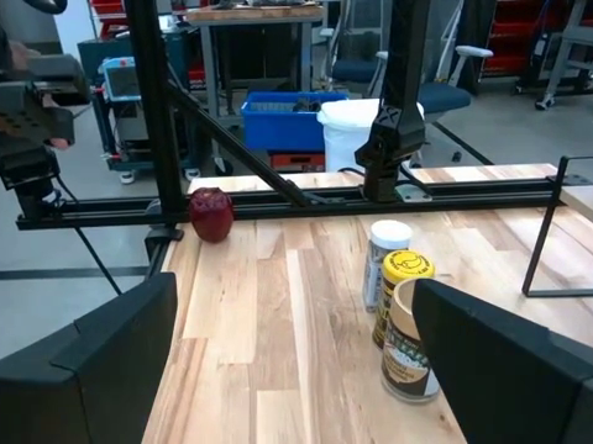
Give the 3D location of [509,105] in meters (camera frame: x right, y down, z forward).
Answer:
(2.030, -1.121, 4.033)

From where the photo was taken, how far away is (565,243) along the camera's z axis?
0.637m

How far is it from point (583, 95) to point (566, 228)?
4.483 meters

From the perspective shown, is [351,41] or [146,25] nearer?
[146,25]

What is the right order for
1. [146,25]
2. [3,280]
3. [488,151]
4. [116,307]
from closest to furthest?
1. [116,307]
2. [146,25]
3. [3,280]
4. [488,151]

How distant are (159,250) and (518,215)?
59.8 cm

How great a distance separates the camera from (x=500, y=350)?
0.254 feet

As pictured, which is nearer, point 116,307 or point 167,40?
point 116,307

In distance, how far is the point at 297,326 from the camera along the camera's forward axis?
18.98 inches

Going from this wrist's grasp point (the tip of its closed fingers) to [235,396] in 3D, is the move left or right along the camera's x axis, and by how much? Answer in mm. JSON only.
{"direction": "left", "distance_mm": 63}

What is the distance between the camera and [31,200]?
0.645 meters

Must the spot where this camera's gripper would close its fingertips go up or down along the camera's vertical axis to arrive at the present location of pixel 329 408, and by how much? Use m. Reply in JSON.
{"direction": "down", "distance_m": 0.161}

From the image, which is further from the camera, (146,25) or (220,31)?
(220,31)

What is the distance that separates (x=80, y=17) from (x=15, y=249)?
3.056 meters

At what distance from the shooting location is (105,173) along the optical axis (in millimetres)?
2717

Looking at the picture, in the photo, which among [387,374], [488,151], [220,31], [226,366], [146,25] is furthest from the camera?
[488,151]

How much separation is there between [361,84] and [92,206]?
2827mm

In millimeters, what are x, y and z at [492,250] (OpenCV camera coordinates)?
(287, 43, 619)

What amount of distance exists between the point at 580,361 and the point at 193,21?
2.570 m

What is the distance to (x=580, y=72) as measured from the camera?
13.336 ft

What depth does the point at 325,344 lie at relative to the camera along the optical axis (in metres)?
0.456

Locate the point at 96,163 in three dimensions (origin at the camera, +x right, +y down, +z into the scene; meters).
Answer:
(-1.497, -0.439, 2.874)

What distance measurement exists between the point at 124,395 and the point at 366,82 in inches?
129.28

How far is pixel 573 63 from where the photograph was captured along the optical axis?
380.8 centimetres

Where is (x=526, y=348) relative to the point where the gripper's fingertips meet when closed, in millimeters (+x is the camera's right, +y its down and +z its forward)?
(39, 2, -38)

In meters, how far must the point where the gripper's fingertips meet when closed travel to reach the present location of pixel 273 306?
0.411

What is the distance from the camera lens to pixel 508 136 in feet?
10.779
